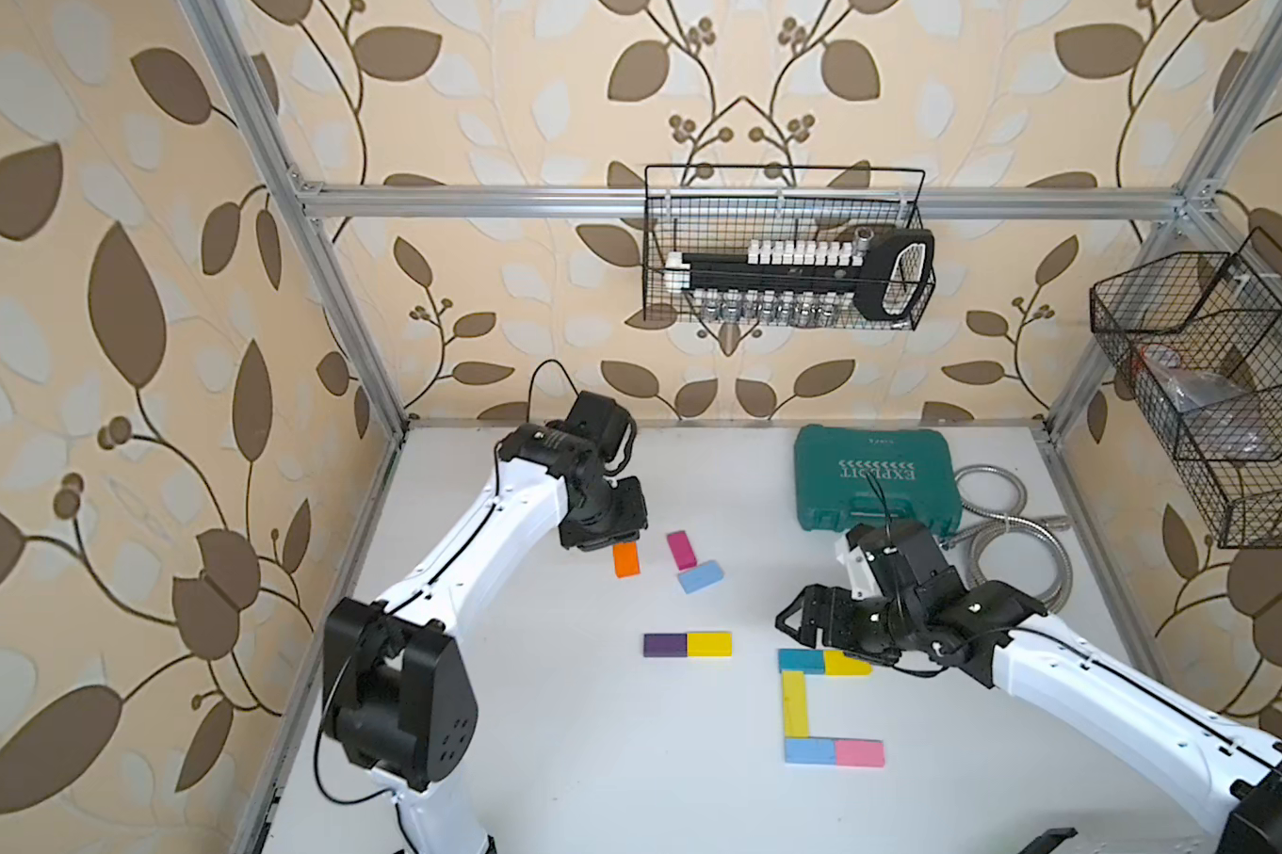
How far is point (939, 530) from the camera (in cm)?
104.8
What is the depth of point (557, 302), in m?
1.082
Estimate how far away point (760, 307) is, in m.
0.907
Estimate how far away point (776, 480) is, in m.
1.134
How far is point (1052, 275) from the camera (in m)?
1.042
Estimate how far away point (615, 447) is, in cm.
72.0
